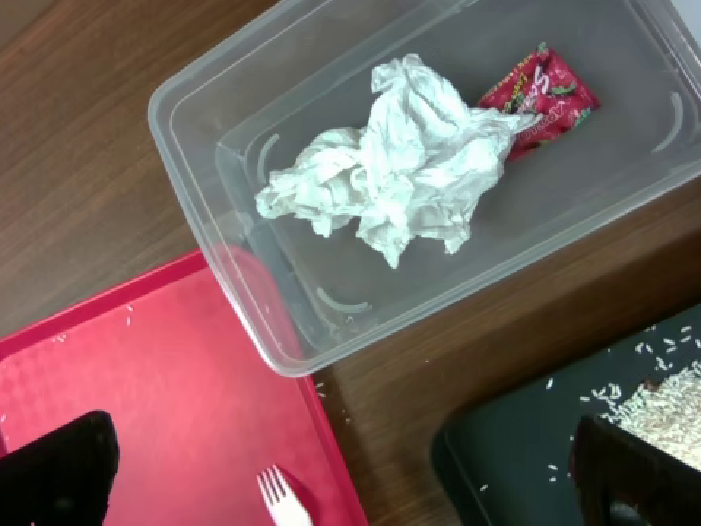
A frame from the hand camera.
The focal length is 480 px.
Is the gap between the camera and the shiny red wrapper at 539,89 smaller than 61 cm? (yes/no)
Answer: yes
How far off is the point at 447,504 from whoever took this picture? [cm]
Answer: 33.4 cm
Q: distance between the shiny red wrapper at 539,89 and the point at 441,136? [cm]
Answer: 7.1 cm
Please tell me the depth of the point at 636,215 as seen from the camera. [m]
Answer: 0.317 m
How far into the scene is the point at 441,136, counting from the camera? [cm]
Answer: 30.8 cm
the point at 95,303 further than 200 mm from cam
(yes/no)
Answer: yes
